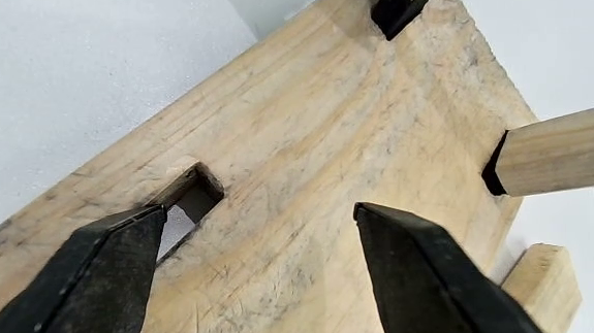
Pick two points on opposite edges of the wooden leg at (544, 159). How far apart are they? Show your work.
Actual span ~ 3.4 cm
Edges: (539, 122), (549, 191)
Apparent span = sqrt((549 - 539)**2 + (191 - 122)**2) = 70 px
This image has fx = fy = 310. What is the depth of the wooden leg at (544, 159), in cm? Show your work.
Distance from the camera = focal length * actual span / apparent span = 310 * 3.4 / 70 = 15.1 cm
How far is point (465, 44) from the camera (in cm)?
16.9
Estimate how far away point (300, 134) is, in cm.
12.1
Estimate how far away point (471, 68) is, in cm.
16.9
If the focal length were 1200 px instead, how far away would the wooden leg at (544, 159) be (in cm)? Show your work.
Distance from the camera = focal length * actual span / apparent span = 1200 * 3.4 / 70 = 58.3 cm
